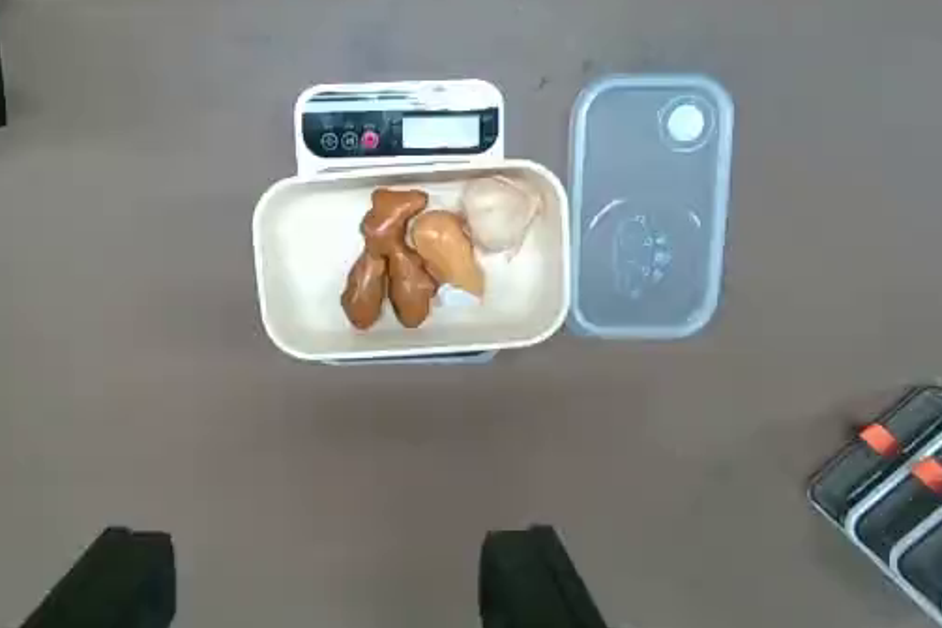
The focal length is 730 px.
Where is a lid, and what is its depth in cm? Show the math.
Position in the image: (648, 165)
Edges: (643, 336), (654, 76)
Size in the image = √((654 - 643)² + (336 - 76)²) = 260 px
Physical size ≈ 19.1 cm
Distance from the camera = focal length · physical size / size in the image = 730 · 19.1 / 260 = 53.6 cm
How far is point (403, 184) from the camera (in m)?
0.500
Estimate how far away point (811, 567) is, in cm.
59.1
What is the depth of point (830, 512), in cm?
54.9
